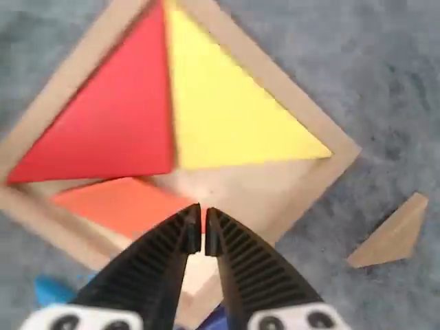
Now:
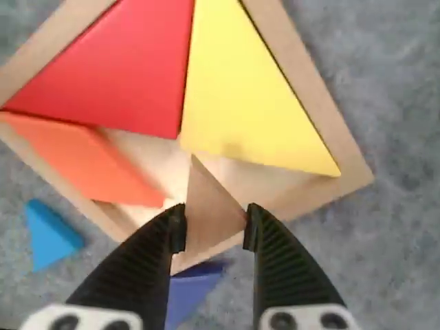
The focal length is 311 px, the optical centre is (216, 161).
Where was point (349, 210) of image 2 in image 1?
[353, 195]
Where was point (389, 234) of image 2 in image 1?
[398, 210]
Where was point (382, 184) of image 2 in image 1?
[371, 161]
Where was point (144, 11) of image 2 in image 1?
[125, 57]
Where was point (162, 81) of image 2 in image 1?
[153, 112]
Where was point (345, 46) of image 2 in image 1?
[294, 51]
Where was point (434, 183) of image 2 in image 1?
[415, 147]
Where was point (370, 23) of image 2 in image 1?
[307, 28]
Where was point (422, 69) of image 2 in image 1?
[361, 53]
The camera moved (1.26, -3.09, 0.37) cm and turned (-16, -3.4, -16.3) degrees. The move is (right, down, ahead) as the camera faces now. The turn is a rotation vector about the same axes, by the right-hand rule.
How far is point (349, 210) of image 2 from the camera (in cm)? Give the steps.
Match in image 1: (353, 195)
Lens distortion: small
Without the rotation = (353, 195) rotated by (16, 3.4, 16.3) degrees = (371, 149)
Parallax in y = 149 - 210 = -61 px
Pixels from centre = 149 - 161 = -12 px
Depth = (focal length * move down - pixels from centre * move ahead) / parallax = (311 * (-3.09) - (-12) * 0.37) / (-61) = (-960.99 - (-4.44)) / (-61) = -956.55 / (-61) = 15.7 cm
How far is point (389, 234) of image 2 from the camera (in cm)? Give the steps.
Match in image 1: (398, 210)
Lens distortion: small
Without the rotation = (398, 210) rotated by (16, 3.4, 16.3) degrees = (409, 176)
Parallax in y = 176 - 234 = -58 px
Pixels from centre = 176 - 161 = 15 px
Depth = (focal length * move down - pixels from centre * move ahead) / parallax = (311 * (-3.09) - 15 * 0.37) / (-58) = (-960.99 - 5.55) / (-58) = -966.54 / (-58) = 16.7 cm
